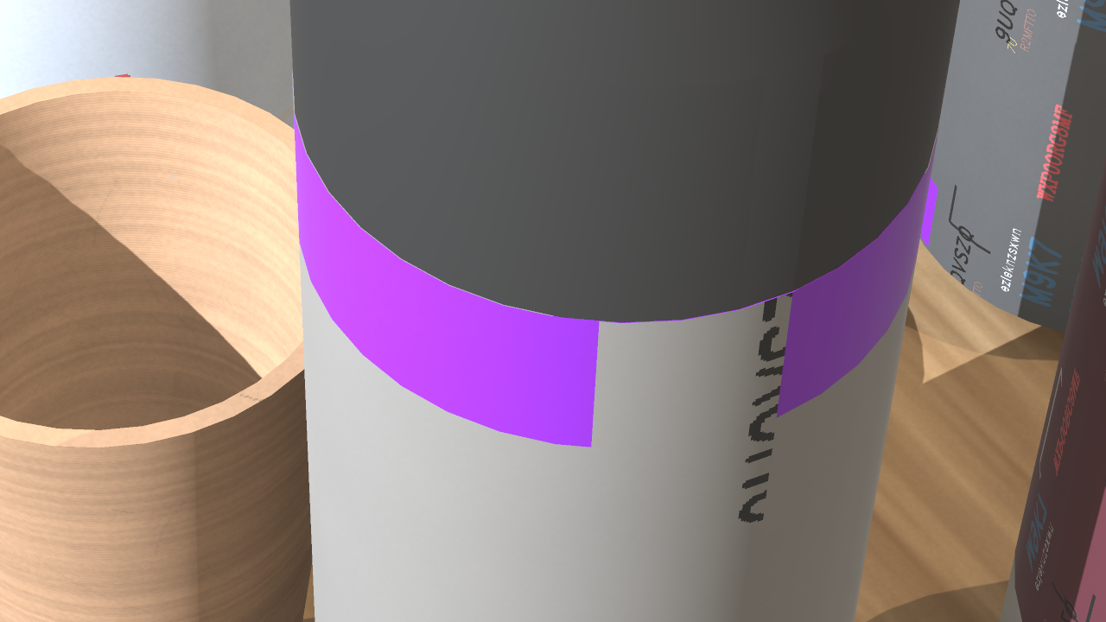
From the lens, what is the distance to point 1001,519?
520 mm

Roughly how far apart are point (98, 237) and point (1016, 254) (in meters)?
0.157

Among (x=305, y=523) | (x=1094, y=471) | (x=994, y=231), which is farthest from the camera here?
(x=994, y=231)

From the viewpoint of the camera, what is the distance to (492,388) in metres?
0.358

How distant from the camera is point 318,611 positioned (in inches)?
17.04

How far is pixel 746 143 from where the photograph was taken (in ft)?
1.075

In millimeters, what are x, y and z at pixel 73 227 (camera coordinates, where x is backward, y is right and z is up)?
(-473, -72, 13)

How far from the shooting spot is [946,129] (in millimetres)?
531

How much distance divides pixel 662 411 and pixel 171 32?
0.148 m

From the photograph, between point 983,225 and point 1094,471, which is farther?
point 983,225

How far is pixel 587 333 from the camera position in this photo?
34.7 cm

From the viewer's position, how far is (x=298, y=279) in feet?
1.521

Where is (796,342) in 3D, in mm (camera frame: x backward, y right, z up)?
(-357, 28, -4)

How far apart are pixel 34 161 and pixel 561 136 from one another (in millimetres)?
157

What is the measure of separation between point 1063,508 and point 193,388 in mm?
142

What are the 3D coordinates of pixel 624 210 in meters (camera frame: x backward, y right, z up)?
(-0.332, 0.008, 0.011)

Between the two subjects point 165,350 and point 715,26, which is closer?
point 715,26

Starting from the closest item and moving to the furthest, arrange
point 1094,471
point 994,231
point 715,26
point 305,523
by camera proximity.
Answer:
point 715,26 < point 1094,471 < point 305,523 < point 994,231

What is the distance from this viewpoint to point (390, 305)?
358 millimetres

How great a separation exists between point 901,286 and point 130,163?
0.462 feet

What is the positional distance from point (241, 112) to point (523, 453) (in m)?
0.110

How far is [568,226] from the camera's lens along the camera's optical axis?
33.5 centimetres
